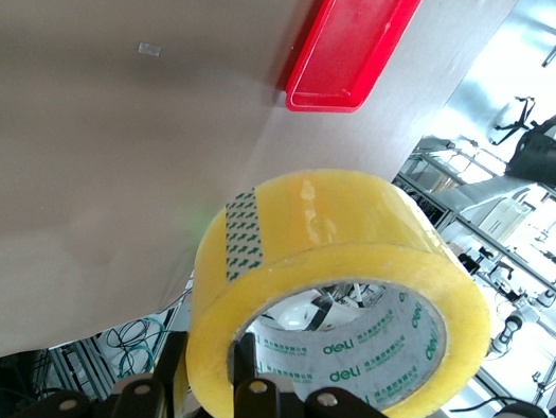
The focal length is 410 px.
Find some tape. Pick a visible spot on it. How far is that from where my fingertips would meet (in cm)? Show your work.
Where the fingertips would meet: pixel (211, 355), depth: about 16.4 cm
Tape: pixel (312, 229), depth: about 12.6 cm
Forward = object depth - fingertip depth = 12.6 - 16.4 = -3.8 cm
Right of the fingertips: about 3.3 cm
Down from the fingertips: about -5.3 cm
Total distance = sqrt(forward^2 + right^2 + down^2) = sqrt((-3.8)^2 + 3.3^2 + (-5.3)^2) = 7.3 cm
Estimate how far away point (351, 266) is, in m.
0.123
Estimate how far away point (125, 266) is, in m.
0.824
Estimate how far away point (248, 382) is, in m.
0.120
